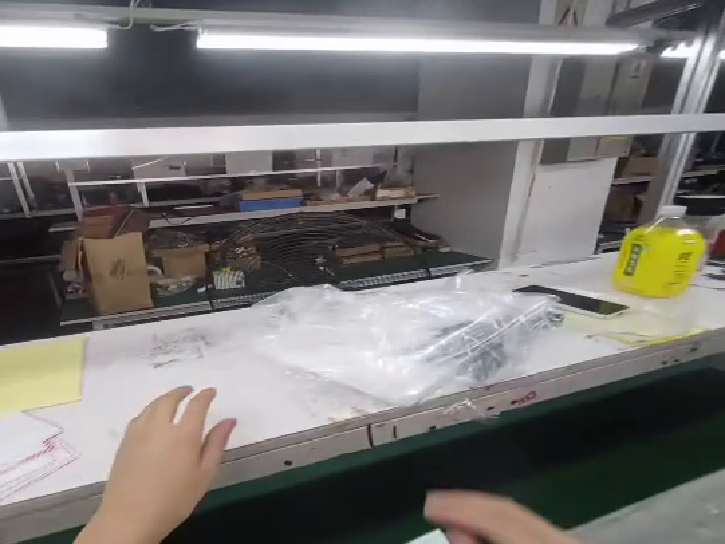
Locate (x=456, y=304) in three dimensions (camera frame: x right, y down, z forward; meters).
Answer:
(0.131, 0.064, 0.684)

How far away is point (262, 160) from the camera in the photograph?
7.824ft

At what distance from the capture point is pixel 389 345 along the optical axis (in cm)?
53.8

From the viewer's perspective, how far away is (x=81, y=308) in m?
1.758

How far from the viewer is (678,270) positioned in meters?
0.905

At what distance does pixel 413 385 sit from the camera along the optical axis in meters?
0.502

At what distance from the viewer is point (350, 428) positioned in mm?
454

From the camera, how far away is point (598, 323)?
29.82 inches

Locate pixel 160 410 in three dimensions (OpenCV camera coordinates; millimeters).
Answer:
(-169, 156, 324)

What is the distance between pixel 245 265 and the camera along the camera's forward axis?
85.23 inches

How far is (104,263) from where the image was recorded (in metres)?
1.573
